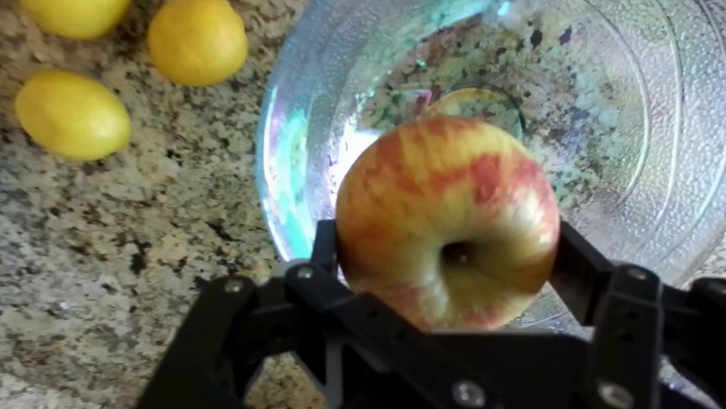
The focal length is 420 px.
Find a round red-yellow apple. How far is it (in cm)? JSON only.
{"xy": [448, 224], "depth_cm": 13.2}
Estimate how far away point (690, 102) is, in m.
0.26
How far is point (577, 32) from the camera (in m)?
0.30
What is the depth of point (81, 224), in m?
0.36
